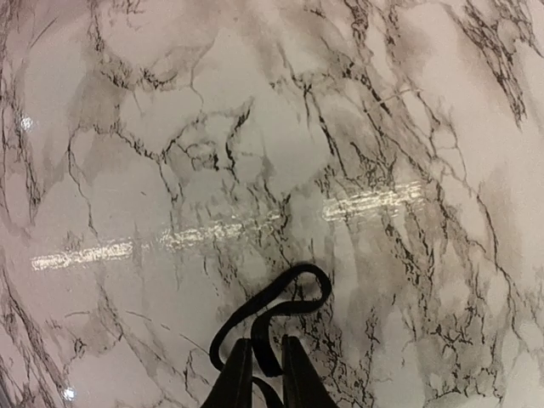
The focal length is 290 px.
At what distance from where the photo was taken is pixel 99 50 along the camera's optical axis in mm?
130

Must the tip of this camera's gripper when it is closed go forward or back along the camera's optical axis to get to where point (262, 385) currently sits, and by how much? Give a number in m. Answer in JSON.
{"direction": "forward", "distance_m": 0.024}

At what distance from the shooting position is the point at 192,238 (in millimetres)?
122

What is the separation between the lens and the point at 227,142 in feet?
0.40

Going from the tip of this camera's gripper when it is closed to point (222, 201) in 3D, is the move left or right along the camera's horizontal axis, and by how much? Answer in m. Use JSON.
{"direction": "left", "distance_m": 0.019}

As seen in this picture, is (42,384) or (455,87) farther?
(42,384)

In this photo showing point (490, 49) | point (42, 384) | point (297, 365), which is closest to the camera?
point (297, 365)

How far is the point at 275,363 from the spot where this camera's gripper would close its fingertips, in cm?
2.8

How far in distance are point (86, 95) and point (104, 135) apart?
0.03m

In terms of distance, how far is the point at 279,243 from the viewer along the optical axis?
117 mm

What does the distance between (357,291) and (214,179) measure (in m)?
0.08

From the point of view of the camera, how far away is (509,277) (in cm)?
10.4

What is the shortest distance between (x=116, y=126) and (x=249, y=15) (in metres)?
0.08

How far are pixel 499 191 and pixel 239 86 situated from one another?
0.421 feet

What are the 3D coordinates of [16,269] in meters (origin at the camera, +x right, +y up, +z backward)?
(-0.159, -0.043, -0.137)

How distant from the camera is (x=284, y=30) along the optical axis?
0.12 meters

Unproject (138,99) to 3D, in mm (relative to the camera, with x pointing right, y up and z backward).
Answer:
(-61, 49, -126)

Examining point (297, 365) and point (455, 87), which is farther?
point (455, 87)

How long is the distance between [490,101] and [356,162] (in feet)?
0.26

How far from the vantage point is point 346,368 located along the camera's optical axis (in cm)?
11.3

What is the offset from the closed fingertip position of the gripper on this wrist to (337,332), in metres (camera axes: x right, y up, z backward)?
(0.029, -0.004, -0.020)

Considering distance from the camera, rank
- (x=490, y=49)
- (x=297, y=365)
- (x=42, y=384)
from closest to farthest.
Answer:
(x=297, y=365), (x=490, y=49), (x=42, y=384)

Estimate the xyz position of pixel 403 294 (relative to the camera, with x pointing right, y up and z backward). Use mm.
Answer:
(59, -39, -111)

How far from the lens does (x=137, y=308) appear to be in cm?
12.5

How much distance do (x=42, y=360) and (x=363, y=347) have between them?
0.641 ft

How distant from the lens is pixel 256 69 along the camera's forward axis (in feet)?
0.39

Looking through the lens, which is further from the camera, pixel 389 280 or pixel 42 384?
pixel 42 384
